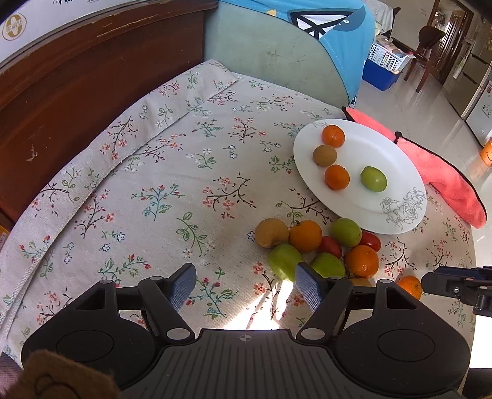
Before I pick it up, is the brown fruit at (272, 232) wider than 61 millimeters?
Nope.
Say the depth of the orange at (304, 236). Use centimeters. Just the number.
19.6
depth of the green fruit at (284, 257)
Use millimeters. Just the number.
184
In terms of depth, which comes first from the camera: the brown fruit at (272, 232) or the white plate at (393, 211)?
brown fruit
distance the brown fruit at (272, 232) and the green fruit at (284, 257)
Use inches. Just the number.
1.0
